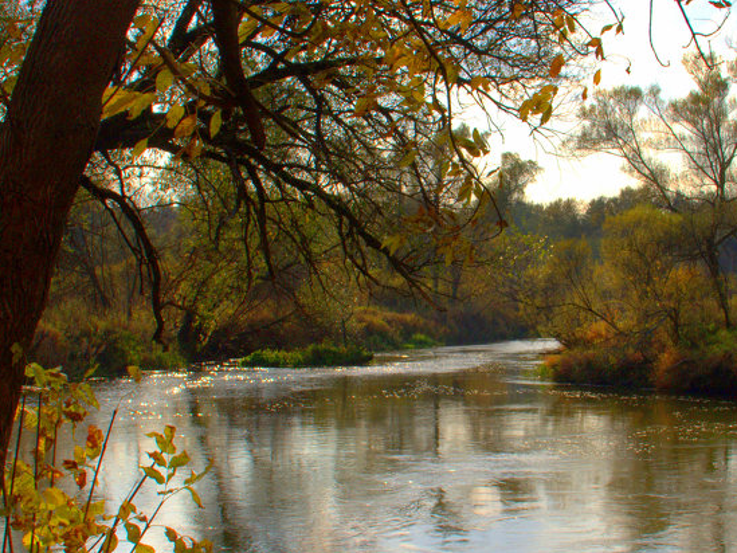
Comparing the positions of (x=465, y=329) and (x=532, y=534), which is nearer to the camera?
(x=532, y=534)

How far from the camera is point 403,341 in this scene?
4484 centimetres

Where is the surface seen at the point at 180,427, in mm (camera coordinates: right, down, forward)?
(-3278, 2711, 17320)

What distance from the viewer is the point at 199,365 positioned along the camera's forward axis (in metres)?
30.8

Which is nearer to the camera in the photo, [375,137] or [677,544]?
[375,137]

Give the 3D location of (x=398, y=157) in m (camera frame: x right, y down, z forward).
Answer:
(0.22, -0.80, 6.51)

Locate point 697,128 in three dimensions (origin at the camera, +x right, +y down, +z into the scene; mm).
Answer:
(10304, -4667, 28733)

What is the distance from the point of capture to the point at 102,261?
58.6 ft

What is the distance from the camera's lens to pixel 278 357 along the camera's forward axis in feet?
110

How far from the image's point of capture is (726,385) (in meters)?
23.1

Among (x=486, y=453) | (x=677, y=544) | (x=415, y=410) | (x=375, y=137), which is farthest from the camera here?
(x=415, y=410)

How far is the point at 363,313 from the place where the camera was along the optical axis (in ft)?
129

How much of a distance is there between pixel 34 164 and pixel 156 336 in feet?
11.6

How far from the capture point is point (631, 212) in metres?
28.4

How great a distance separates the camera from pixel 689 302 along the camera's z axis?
1025 inches

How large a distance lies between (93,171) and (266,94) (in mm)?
4269

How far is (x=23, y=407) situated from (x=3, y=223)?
70 centimetres

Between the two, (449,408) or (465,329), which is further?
(465,329)

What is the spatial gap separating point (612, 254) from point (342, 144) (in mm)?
21356

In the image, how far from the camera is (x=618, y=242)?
89.5 ft

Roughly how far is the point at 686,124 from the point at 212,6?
1107 inches

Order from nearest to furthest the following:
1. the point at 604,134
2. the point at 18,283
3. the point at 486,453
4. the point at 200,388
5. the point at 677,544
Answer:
1. the point at 18,283
2. the point at 677,544
3. the point at 486,453
4. the point at 200,388
5. the point at 604,134

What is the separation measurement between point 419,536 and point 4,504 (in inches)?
287
